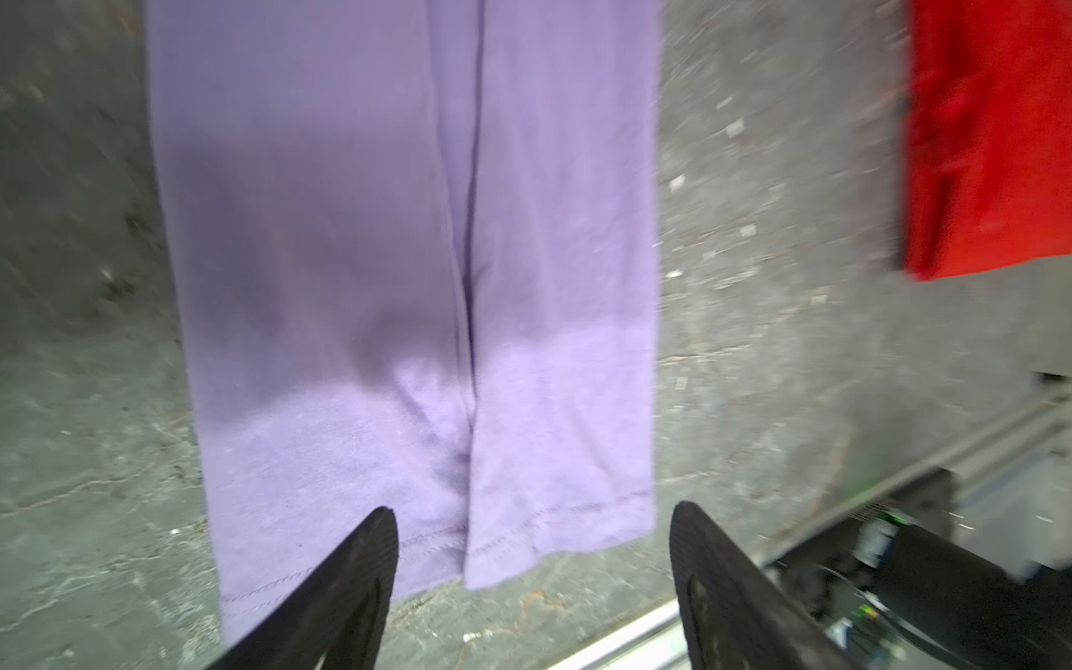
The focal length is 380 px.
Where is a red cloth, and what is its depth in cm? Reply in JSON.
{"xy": [962, 75], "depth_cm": 24.4}
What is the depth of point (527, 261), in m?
0.188
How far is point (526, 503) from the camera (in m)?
0.201
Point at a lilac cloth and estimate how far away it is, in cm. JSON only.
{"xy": [407, 154], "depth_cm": 16.5}
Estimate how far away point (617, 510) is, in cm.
22.0
